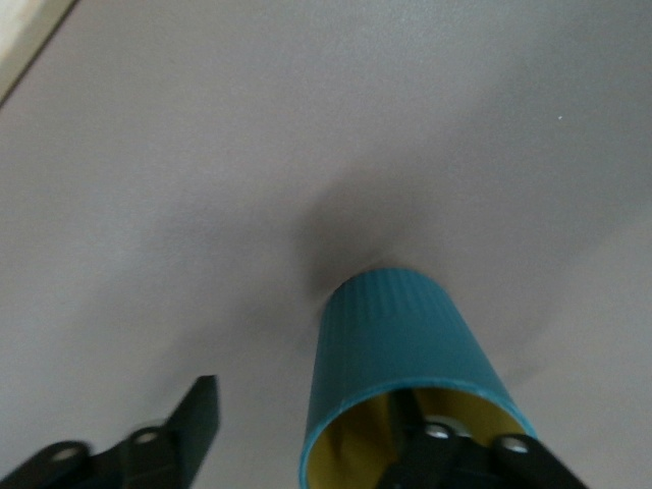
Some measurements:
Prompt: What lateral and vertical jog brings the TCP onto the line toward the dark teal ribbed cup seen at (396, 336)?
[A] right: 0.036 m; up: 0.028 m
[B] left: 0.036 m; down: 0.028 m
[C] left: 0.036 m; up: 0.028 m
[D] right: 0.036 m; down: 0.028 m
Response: [A]

